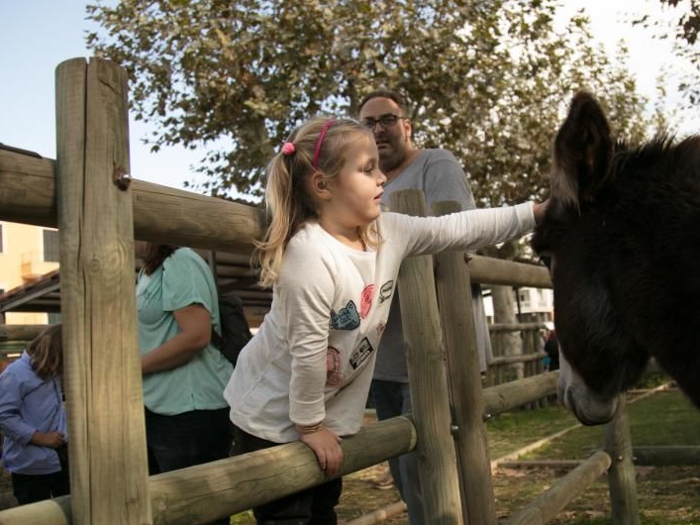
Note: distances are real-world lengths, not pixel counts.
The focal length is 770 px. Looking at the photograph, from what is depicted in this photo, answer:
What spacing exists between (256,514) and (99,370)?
0.92 meters

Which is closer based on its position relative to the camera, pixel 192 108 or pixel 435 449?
pixel 435 449

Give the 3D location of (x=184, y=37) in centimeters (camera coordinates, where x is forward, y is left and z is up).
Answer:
(1379, 293, 400)

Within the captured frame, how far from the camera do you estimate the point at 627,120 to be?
21362mm

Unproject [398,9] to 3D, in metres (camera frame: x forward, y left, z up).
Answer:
(13.54, -0.86, 4.46)

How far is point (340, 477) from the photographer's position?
2.53 meters

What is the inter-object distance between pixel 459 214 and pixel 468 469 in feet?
3.49

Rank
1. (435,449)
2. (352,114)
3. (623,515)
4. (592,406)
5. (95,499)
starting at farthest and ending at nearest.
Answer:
(352,114)
(623,515)
(435,449)
(592,406)
(95,499)

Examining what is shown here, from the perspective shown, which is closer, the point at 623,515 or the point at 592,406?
the point at 592,406

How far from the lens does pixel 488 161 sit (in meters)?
17.2

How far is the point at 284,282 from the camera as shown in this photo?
2235 mm

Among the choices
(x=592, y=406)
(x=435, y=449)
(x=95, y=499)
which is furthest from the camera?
(x=435, y=449)

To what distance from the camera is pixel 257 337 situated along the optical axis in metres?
2.48

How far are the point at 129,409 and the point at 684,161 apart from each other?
1624 millimetres

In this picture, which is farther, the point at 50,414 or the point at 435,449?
the point at 50,414

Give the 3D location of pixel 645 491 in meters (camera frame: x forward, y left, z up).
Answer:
(6.50, -2.55, -1.98)

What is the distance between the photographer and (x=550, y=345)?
695 inches

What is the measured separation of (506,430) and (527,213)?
10.4m

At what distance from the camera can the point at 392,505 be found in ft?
20.3

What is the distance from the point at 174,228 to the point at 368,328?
2.53 feet

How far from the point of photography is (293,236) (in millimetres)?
2330

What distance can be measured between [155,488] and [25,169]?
0.73m

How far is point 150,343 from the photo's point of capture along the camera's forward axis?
3556mm
